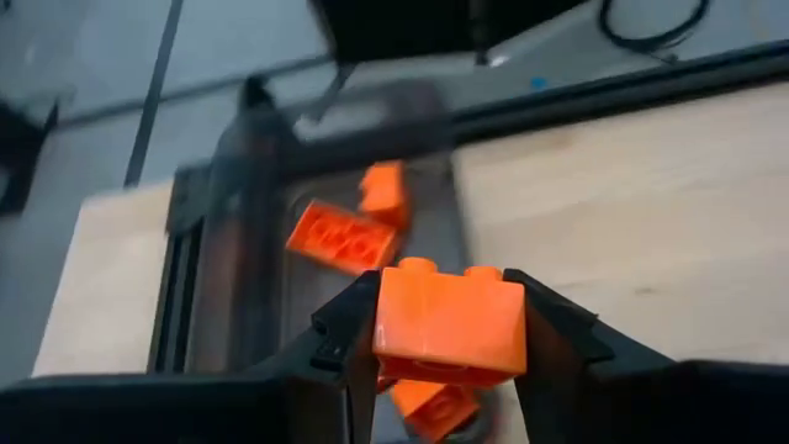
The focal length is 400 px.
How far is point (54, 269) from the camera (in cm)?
147.4
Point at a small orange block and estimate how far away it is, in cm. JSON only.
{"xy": [343, 239], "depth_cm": 26.3}
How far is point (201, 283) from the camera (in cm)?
27.7
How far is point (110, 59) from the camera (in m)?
1.982
